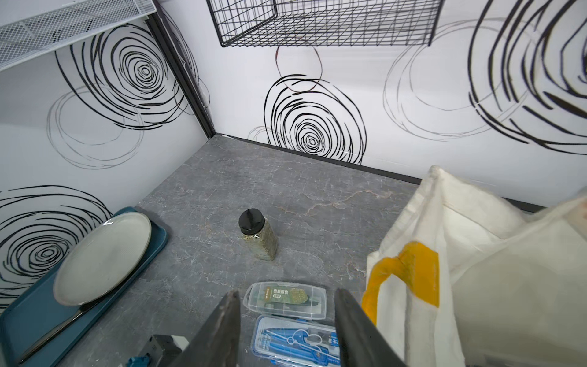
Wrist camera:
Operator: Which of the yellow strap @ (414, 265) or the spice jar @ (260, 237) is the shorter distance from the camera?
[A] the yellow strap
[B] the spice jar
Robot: A
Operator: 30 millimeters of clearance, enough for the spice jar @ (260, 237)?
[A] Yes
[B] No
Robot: B
